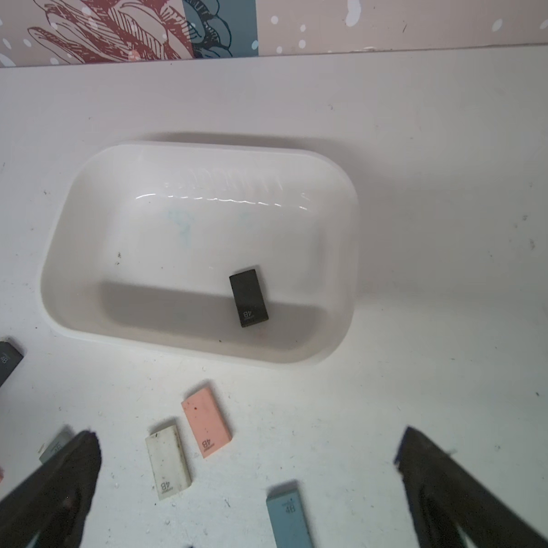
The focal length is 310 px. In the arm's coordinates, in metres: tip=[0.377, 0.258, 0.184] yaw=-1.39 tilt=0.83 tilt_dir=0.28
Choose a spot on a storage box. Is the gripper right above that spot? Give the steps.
Storage box: pixel (72, 228)
Going straight down, the gripper lands at: (271, 414)
Offset right in the image: about -0.171 m
Offset up in the image: about 0.141 m
Image right, in the arm's axes = (cos(yaw), sin(yaw)) = (cos(-1.39), sin(-1.39)) = (0.180, -0.984)
Image up, in the arm's axes = (-sin(yaw), cos(yaw)) = (0.984, 0.180)
Move = offset right * image right + offset up * image up = -0.171 * (0.180, -0.984) + 0.141 * (0.984, 0.180) = (0.108, 0.194) m
New position = tip + move = (0.377, 0.258) + (0.108, 0.194) = (0.485, 0.452) m
Length of the move = sqrt(0.108^2 + 0.194^2) = 0.222 m
Lined up (within 0.02 m)? 0.222 >= 0.02, so no
